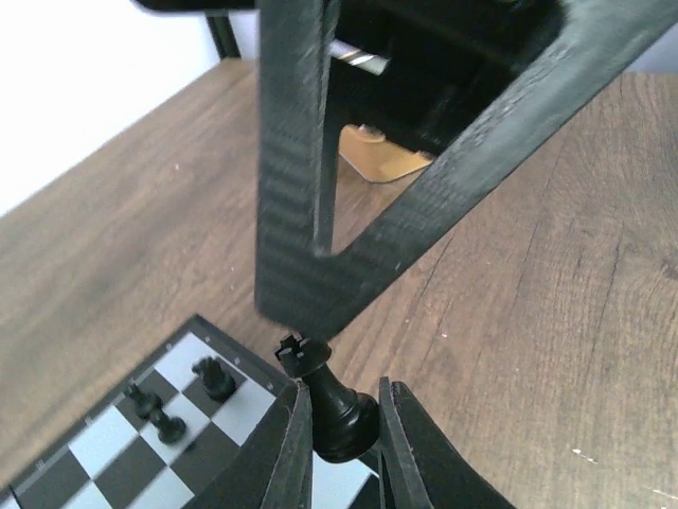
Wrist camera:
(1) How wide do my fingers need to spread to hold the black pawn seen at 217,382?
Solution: 15 millimetres
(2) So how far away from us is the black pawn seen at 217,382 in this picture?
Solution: 250 millimetres
